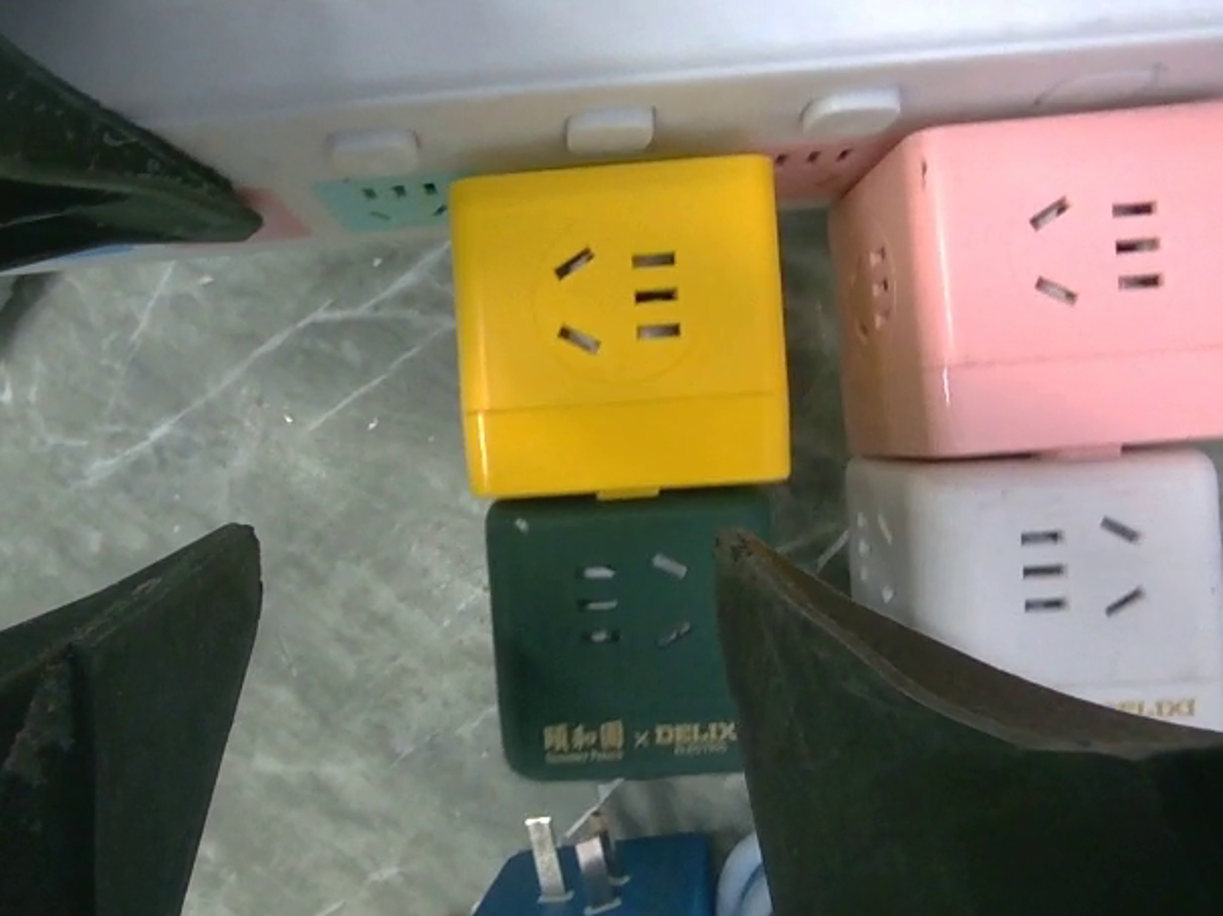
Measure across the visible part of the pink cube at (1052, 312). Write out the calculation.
True size ≈ 5.7 cm
Endpoints: (1037, 120), (1064, 448)
Size in pixels = √((1064 - 1037)² + (448 - 120)²) = 329 px
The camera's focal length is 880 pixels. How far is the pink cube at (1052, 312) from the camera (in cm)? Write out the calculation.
Distance = focal length · true size / size in pixels = 880 · 5.7 / 329 = 15.2 cm
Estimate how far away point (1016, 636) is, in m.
0.158
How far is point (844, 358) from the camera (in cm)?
20.4
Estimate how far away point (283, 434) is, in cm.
28.1
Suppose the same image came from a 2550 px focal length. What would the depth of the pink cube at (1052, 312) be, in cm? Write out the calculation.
Distance = focal length · true size / size in pixels = 2550 · 5.7 / 329 = 44.2 cm
